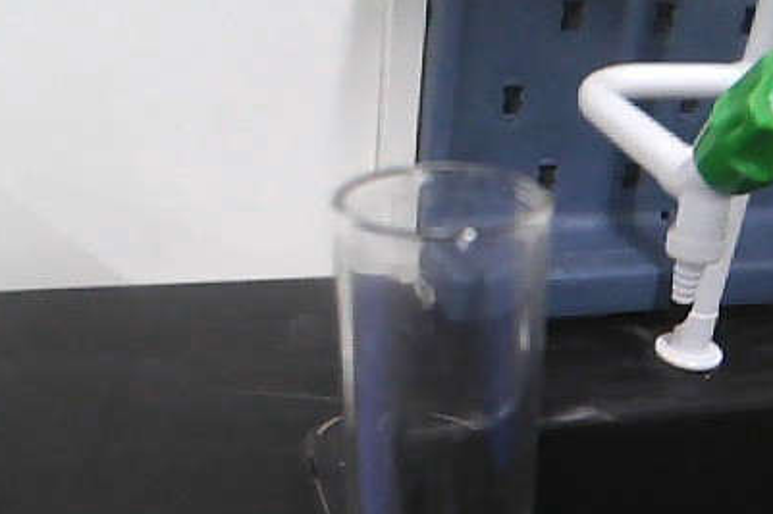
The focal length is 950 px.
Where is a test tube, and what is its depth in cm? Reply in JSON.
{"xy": [444, 241], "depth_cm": 8.4}
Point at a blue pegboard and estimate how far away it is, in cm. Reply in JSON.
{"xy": [529, 10], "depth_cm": 58.7}
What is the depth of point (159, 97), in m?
0.588
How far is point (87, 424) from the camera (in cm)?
53.5
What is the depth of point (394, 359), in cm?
8.6
